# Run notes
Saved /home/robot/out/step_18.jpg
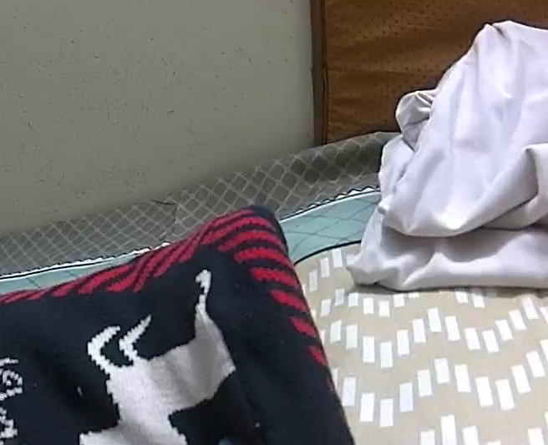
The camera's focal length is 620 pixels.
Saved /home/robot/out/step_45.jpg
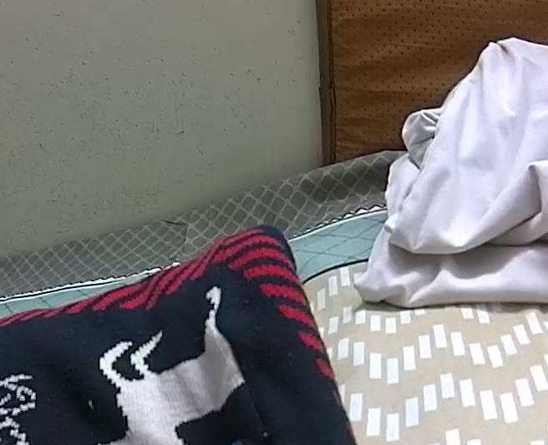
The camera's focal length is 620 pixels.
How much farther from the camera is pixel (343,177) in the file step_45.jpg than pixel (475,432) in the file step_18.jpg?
238 millimetres
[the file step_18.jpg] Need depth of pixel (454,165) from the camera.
~252 millimetres
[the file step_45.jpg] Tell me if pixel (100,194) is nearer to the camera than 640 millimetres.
yes
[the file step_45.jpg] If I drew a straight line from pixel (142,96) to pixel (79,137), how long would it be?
~59 millimetres
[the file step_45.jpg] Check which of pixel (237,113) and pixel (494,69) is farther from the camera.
pixel (237,113)
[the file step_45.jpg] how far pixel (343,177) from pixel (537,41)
~149 millimetres
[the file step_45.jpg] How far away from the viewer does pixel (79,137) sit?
~434 millimetres
